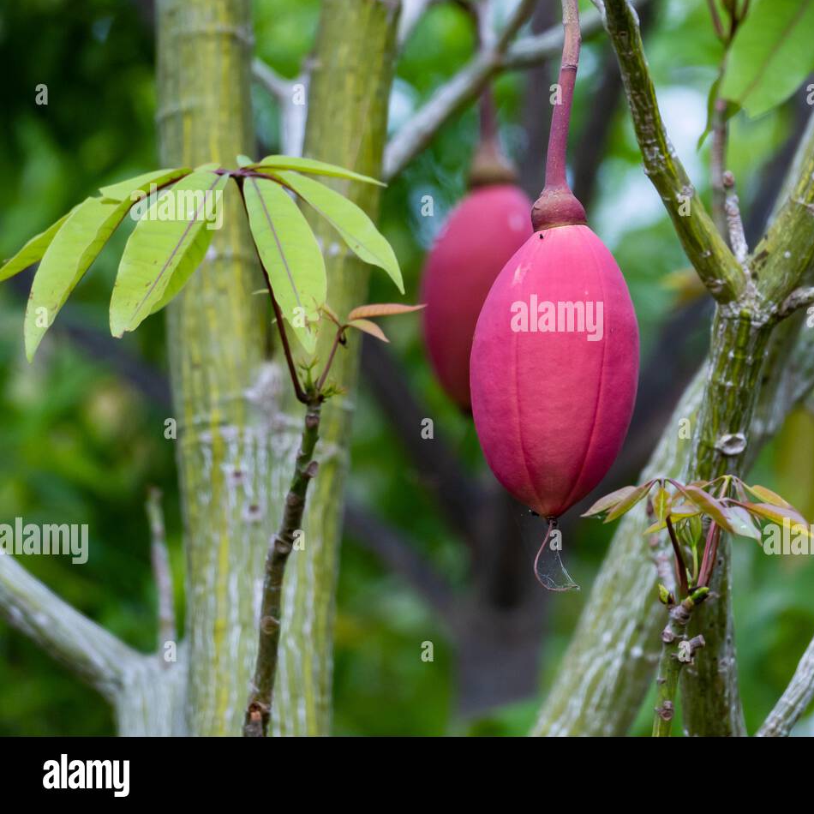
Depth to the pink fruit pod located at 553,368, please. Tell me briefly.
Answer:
Roughly 80 centimeters from the viewpoint.
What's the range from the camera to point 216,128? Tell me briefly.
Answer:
123 centimeters or so.
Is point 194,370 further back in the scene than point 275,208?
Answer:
Yes.
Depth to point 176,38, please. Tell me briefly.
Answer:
126 centimeters or so.
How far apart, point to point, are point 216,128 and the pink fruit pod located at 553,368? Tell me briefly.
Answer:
Around 51 centimeters.
